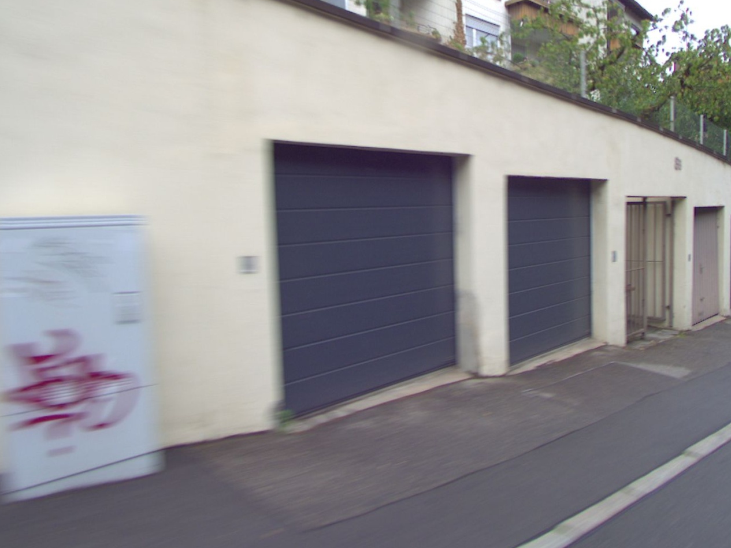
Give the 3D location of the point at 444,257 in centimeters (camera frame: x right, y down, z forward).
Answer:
(87, -17, 621)

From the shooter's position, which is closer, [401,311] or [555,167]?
[401,311]

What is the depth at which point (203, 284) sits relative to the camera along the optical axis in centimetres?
417

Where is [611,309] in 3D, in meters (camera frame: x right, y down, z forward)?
(3.57, 0.49, 8.22)

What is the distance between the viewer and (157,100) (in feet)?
12.7

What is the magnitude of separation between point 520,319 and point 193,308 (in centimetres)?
428

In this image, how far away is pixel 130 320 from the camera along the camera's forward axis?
3487mm

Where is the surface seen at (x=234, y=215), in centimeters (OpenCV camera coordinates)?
(-97, -42, 428)

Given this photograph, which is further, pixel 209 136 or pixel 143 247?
pixel 209 136

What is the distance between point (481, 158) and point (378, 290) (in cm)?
183

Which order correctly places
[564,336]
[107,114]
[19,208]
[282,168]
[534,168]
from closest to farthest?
[19,208] < [107,114] < [282,168] < [534,168] < [564,336]

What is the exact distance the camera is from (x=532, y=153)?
6.70 m

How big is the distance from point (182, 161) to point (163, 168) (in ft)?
0.46

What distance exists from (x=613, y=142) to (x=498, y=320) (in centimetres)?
345

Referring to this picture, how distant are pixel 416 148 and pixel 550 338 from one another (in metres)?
3.37

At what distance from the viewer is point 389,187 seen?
5.51 metres

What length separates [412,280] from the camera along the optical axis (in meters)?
5.83

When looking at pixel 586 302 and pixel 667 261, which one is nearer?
pixel 586 302

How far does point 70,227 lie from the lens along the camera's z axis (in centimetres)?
325

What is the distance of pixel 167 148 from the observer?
394 cm

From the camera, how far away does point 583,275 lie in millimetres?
8161

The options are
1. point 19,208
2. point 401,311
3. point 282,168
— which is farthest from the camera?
point 401,311

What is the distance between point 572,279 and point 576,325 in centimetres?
67
